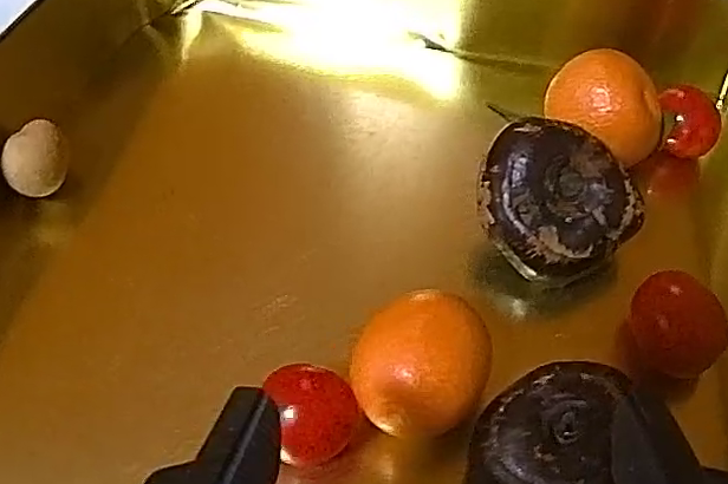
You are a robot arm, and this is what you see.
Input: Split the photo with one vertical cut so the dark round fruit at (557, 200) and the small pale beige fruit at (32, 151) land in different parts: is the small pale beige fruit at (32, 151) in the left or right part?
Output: left
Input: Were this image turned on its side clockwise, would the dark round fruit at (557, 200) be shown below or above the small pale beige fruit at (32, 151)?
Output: below
